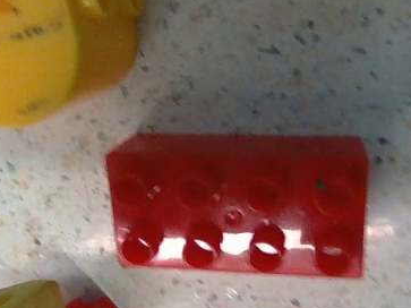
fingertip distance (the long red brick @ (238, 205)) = 1in
